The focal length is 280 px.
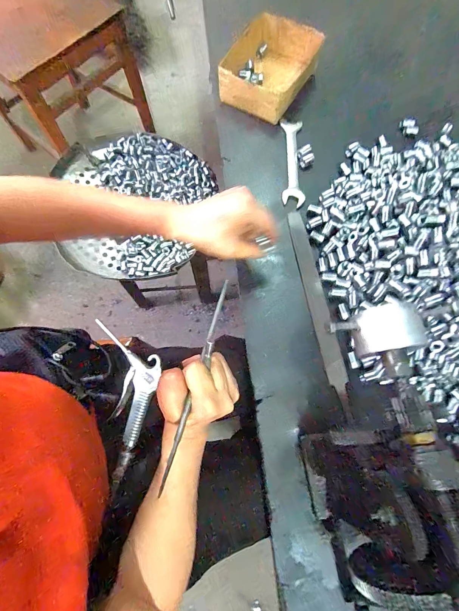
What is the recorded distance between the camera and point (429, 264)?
0.341 metres

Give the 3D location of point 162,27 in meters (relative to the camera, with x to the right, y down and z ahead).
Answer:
(-0.315, -1.308, 1.336)

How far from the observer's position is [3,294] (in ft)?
3.172

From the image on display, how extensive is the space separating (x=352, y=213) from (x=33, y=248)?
1.041 meters

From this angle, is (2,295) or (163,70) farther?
(163,70)

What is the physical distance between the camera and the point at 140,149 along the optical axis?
690 mm

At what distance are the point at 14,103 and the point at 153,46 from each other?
78.6 cm

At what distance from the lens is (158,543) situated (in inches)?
12.29

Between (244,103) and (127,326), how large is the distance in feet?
2.408

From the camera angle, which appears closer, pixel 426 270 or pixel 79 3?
pixel 426 270

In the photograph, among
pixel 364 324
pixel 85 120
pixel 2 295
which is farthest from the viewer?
pixel 85 120

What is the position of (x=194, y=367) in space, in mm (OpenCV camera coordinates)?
(-34, 61, 275)

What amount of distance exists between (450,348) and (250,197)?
285 mm

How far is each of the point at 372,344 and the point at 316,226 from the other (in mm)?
257

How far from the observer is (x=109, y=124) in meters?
1.323

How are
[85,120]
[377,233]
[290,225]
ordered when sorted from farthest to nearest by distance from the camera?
[85,120] → [290,225] → [377,233]

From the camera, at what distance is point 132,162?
68.5cm

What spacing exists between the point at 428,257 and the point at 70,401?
484 mm

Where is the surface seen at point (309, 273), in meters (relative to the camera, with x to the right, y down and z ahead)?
(0.110, -0.044, 0.391)

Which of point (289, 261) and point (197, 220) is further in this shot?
point (289, 261)

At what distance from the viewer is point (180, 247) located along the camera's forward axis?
616 mm

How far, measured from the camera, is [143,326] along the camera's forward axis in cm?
96.2

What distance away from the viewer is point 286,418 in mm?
344
